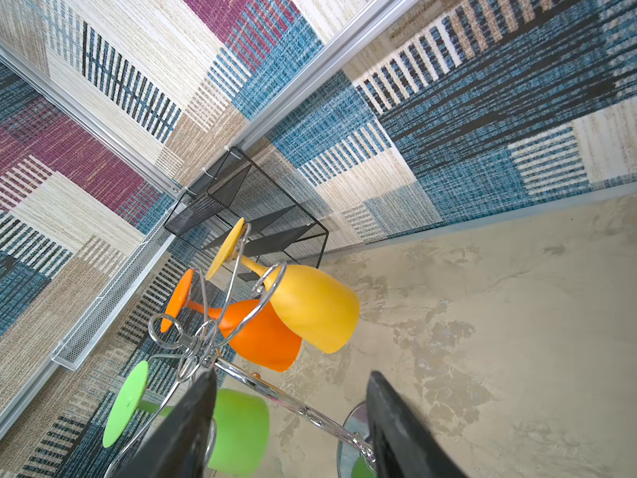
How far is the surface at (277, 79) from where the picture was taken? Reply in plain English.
It's about 461 mm away.
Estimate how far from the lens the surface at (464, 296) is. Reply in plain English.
Maybe 461 mm.
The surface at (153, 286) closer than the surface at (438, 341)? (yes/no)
No.
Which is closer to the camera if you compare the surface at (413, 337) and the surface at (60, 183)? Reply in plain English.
The surface at (413, 337) is the nearer one.
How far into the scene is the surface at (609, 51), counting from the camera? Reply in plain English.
338 mm from the camera.
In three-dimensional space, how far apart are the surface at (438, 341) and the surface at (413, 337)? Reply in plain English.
Straight line: 40 mm.
